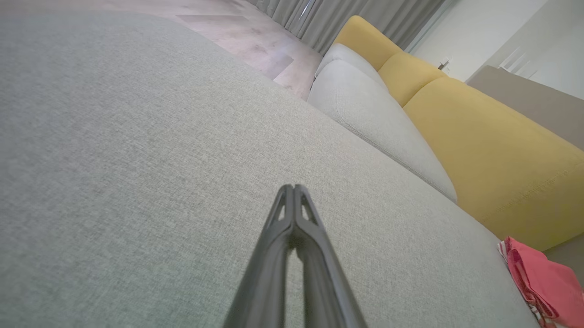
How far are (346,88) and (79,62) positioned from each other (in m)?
0.816

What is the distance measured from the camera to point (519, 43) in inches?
55.00

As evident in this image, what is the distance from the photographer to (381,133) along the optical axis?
67.2 cm

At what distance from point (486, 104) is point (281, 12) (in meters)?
3.099

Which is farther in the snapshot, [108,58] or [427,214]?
[427,214]

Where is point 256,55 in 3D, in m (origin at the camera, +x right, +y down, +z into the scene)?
(-0.267, -0.891, 1.671)

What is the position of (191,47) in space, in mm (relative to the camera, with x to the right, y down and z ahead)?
(-149, -188, 327)

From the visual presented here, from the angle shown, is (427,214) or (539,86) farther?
(539,86)

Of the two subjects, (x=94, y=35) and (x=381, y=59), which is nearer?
(x=94, y=35)

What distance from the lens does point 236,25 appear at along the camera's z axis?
1925mm

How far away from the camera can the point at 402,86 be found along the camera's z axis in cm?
172.3

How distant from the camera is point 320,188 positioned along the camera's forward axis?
24.2 cm

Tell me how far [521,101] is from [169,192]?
5.461 feet

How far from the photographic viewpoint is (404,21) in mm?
2928

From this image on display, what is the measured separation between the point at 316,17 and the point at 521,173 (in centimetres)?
329.6

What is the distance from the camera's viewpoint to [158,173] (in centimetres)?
16.0

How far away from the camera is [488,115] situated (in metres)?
0.893

